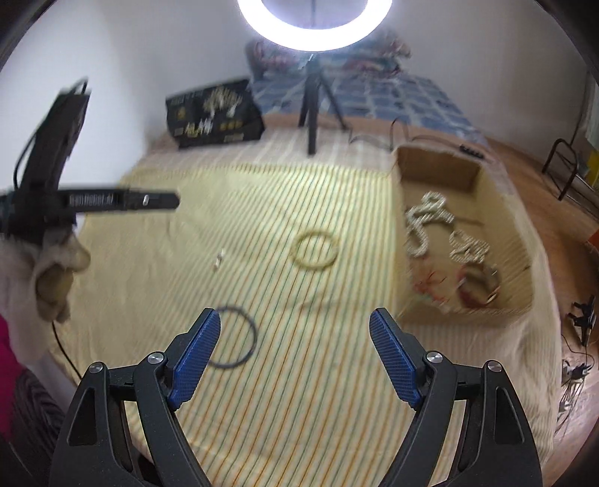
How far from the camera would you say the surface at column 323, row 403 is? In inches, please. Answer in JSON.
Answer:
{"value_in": 7.1}
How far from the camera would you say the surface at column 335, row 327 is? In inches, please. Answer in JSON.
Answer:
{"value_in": 8.9}
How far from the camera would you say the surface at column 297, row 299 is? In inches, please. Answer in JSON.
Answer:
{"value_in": 9.8}
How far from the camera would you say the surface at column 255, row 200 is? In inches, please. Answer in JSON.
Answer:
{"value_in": 13.9}
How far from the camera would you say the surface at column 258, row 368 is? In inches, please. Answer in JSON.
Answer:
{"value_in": 8.2}
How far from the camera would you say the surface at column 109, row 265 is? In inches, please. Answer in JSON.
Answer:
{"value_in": 12.1}
